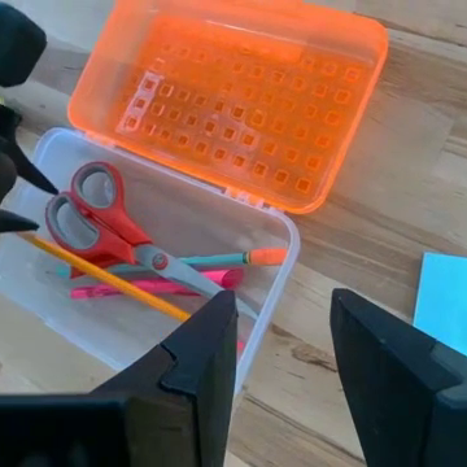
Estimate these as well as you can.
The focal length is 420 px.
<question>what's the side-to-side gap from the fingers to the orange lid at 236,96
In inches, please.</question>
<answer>left: 0.8 inches</answer>
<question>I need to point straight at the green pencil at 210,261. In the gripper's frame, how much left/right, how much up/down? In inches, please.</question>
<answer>left: 1.5 inches, down: 2.6 inches</answer>
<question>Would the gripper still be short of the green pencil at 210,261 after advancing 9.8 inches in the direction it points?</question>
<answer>no</answer>
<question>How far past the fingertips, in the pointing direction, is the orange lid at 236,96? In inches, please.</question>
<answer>9.5 inches</answer>
